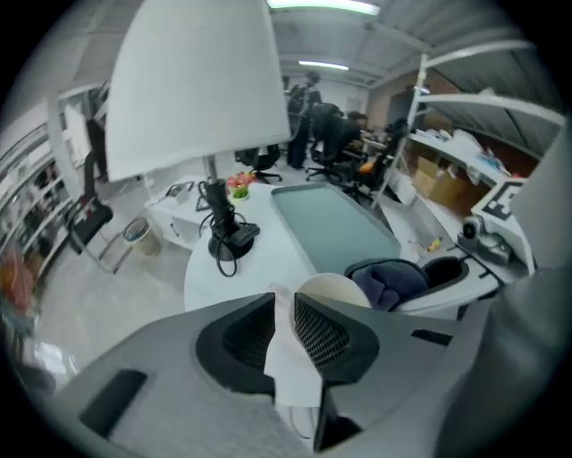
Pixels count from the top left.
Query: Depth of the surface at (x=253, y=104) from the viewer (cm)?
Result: 7.0 cm
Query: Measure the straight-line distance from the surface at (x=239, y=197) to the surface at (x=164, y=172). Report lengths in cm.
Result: 320.1 cm
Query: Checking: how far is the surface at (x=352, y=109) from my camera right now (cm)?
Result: 310.4 cm
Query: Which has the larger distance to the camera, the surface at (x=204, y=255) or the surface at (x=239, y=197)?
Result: The surface at (x=239, y=197)
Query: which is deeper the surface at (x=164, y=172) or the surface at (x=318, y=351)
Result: The surface at (x=164, y=172)
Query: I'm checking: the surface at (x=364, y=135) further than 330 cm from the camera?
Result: No
